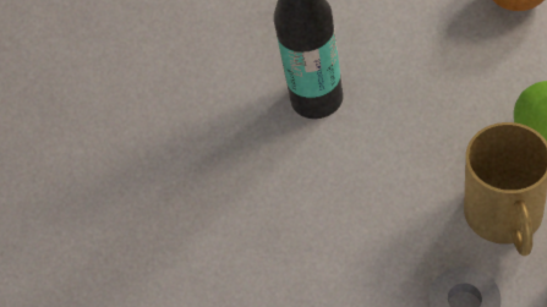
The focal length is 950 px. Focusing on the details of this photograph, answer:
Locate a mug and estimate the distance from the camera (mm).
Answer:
(507,169), 959 mm

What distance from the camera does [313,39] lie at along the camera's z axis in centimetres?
94.5

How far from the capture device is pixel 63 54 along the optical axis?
3.807 ft

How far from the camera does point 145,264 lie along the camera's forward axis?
97.9 cm

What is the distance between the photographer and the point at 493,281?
892mm

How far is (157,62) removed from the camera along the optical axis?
1.131 meters

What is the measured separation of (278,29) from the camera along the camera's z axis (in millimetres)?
950

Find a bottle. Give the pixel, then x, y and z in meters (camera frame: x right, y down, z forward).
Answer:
(306, 34), at (0.033, -0.118, 0.937)

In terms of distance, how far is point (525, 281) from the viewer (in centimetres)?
90.7

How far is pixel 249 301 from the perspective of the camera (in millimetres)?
939
